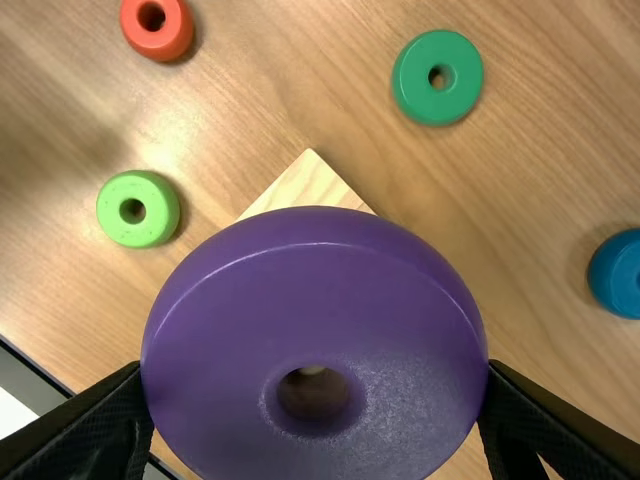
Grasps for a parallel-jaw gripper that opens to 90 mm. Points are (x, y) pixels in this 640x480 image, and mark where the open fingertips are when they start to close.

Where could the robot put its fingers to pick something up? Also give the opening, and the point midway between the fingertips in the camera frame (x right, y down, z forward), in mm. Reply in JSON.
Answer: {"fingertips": [[127, 155], [160, 258]], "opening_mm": 74, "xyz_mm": [-118, -23, 269]}

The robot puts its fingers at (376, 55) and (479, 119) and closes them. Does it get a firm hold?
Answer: Yes

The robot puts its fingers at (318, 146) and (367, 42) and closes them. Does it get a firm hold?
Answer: No

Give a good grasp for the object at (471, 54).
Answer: [[400, 28], [462, 134]]

